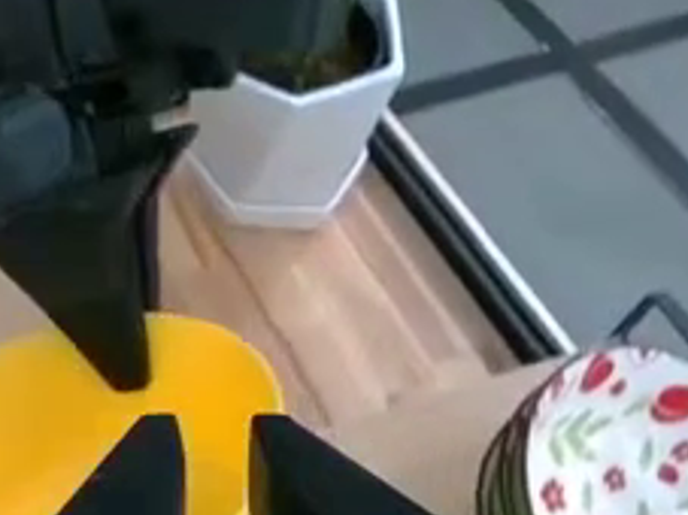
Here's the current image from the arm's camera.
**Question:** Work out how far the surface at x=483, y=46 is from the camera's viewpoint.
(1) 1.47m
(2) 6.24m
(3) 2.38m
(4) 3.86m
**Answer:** (3)

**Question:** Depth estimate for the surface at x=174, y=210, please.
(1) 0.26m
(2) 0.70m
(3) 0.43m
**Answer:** (2)

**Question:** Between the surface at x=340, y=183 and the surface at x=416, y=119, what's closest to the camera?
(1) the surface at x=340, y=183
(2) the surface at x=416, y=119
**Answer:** (1)

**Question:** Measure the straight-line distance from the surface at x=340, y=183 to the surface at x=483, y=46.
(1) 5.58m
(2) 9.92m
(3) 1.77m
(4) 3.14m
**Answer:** (3)

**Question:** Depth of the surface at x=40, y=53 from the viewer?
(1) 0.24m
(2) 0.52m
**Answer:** (1)

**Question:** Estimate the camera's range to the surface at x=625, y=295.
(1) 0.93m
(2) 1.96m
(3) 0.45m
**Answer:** (2)

